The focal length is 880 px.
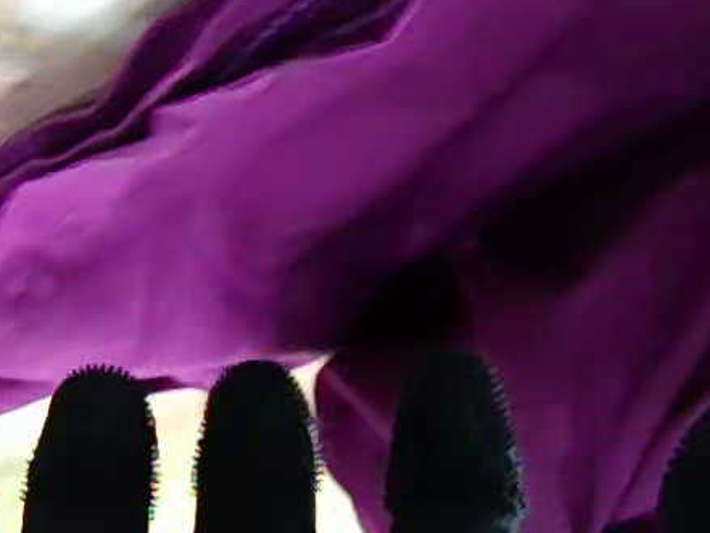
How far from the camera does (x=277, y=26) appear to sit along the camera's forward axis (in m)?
0.146

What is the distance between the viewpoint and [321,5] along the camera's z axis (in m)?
0.147

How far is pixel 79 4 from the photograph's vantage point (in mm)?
133

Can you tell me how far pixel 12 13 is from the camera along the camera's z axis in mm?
130

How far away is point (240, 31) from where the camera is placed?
0.473 feet

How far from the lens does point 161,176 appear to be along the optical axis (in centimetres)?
16.6

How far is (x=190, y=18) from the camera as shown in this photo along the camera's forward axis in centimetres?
14.3
